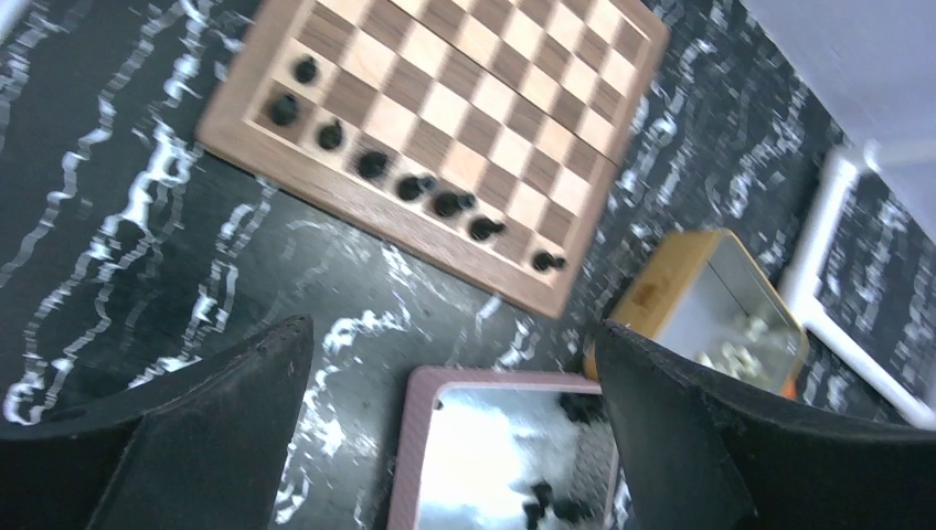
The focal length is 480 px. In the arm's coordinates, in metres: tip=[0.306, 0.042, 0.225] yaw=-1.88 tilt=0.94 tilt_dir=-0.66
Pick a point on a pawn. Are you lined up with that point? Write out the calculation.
Pawn: pixel (453, 203)
Going straight down, the gripper lands at: (328, 289)
Error right in the image ≈ 0.080 m
Error up in the image ≈ 0.061 m
Image right, in the arm's axes = (cos(yaw), sin(yaw)) = (cos(-1.88), sin(-1.88)) = (-0.304, -0.953)
Image up, in the arm's axes = (-sin(yaw), cos(yaw)) = (0.953, -0.304)
Move = error right × image right + error up × image up = 0.080 × (-0.304, -0.953) + 0.061 × (0.953, -0.304) = (0.034, -0.095) m
New position = tip + move = (0.306, 0.042) + (0.034, -0.095) = (0.340, -0.053) m
Length of the move = √(0.034² + (-0.095)²) = 0.101 m
Lined up (within 0.02 m)? 0.101 ≥ 0.02, so no
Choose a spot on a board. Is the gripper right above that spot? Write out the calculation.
Board: pixel (486, 88)
Going straight down, the gripper lands at: (328, 289)
Error right in the image ≈ 0.110 m
Error up in the image ≈ 0.149 m
Image right, in the arm's axes = (cos(yaw), sin(yaw)) = (cos(-1.88), sin(-1.88)) = (-0.304, -0.953)
Image up, in the arm's axes = (-sin(yaw), cos(yaw)) = (0.953, -0.304)
Move = error right × image right + error up × image up = 0.110 × (-0.304, -0.953) + 0.149 × (0.953, -0.304) = (0.109, -0.150) m
New position = tip + move = (0.306, 0.042) + (0.109, -0.150) = (0.415, -0.108) m
Length of the move = √(0.109² + (-0.150)²) = 0.185 m
Lined up (within 0.02 m)? 0.185 ≥ 0.02, so no
